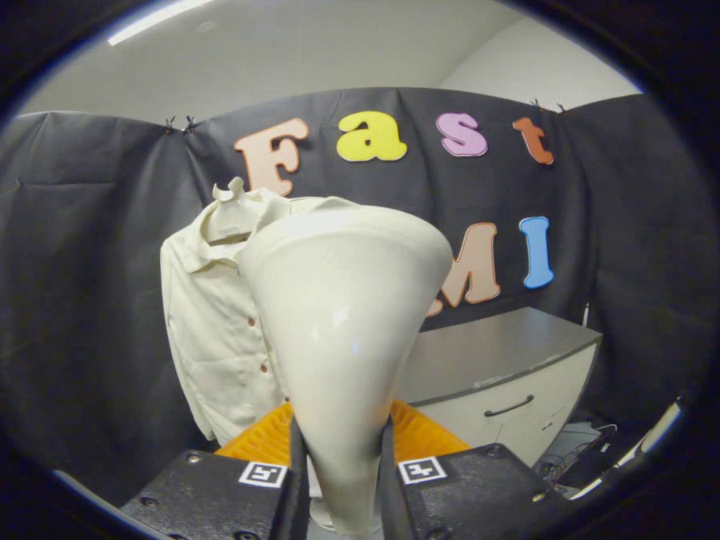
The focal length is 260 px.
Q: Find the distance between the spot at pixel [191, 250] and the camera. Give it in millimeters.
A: Somewhere near 386 mm.
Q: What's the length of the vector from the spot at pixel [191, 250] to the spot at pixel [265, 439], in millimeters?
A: ~420 mm
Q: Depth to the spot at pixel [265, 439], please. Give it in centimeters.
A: Maybe 7.9 cm.
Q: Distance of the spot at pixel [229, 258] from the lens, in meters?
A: Its depth is about 0.371 m.
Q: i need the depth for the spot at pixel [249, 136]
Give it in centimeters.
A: About 69.4 cm.
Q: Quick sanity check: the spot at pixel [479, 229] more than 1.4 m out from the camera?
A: No
